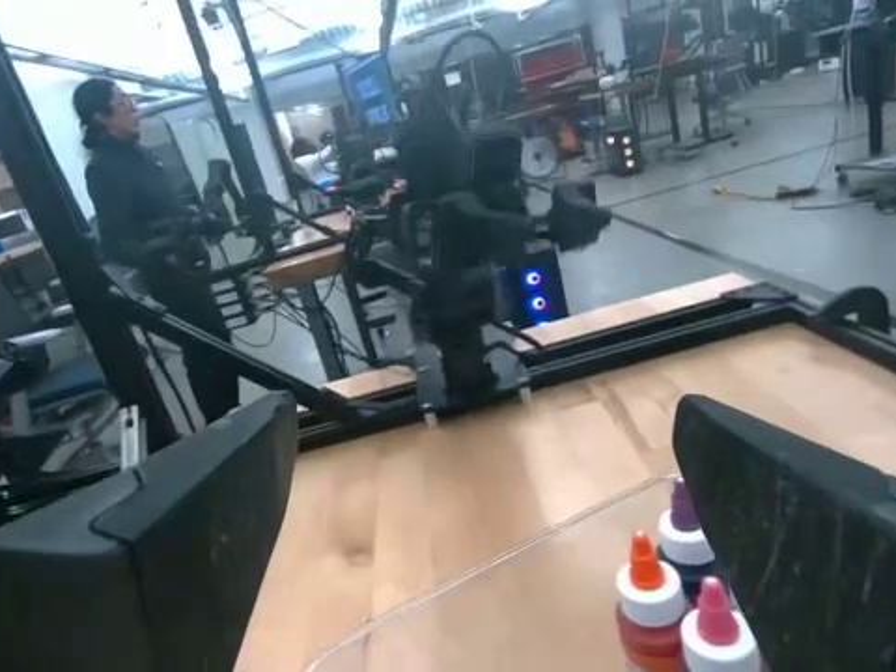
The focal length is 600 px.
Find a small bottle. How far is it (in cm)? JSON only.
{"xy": [652, 605], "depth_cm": 25.8}
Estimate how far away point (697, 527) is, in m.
0.286
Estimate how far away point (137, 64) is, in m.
4.152
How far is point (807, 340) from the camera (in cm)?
60.9
